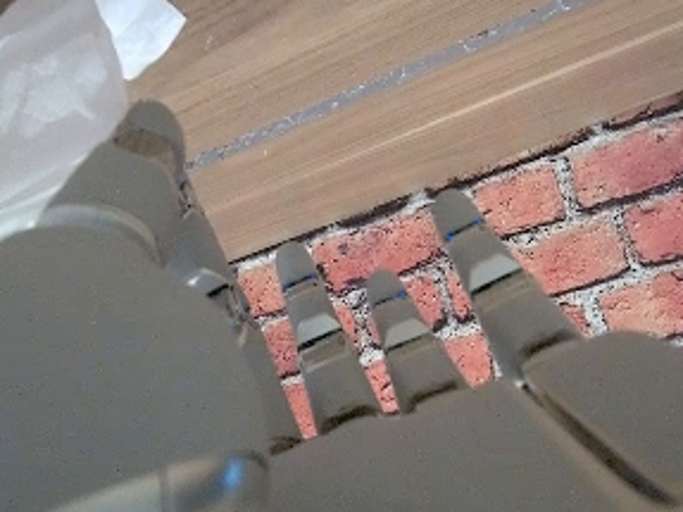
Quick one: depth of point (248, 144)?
36.1 cm
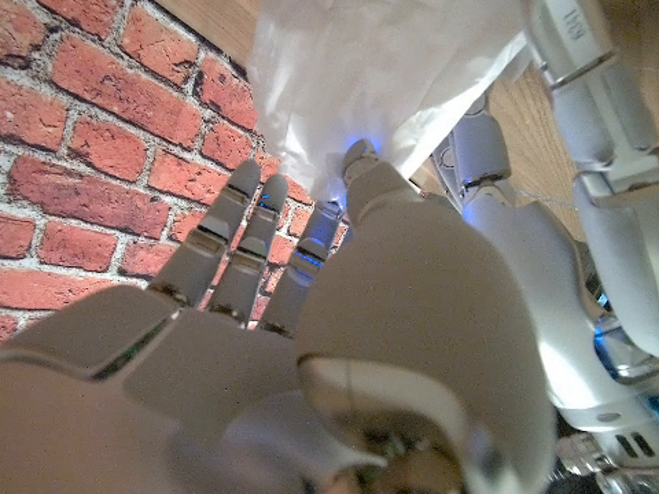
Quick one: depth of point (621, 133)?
10.7 cm
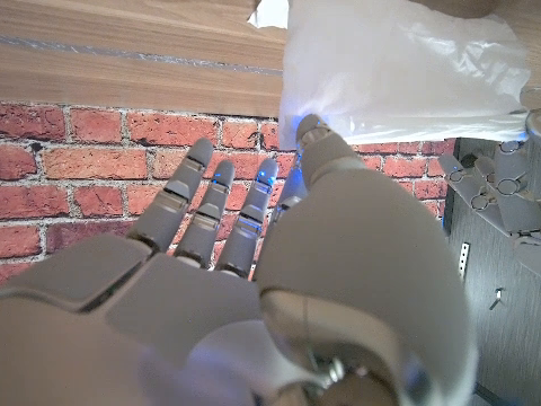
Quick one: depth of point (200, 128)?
55.5 cm
